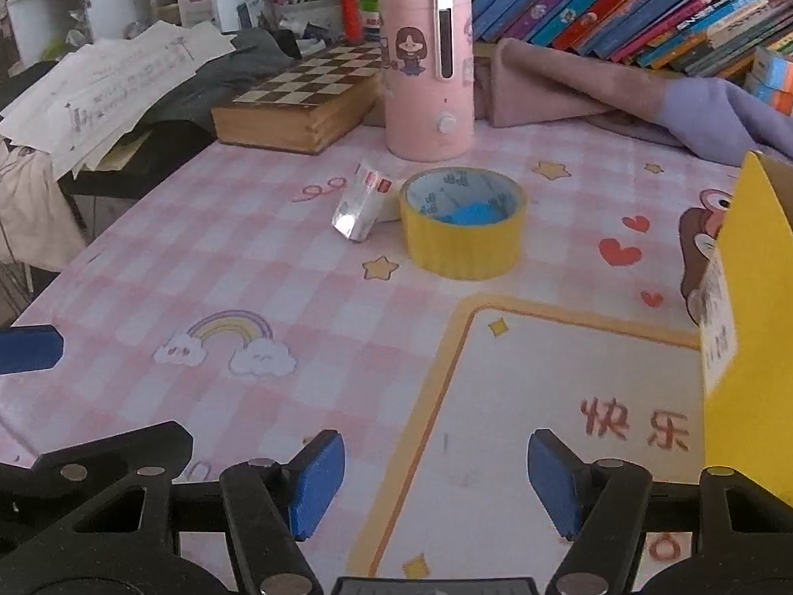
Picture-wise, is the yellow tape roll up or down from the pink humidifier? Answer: down
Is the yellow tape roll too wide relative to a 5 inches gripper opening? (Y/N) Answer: N
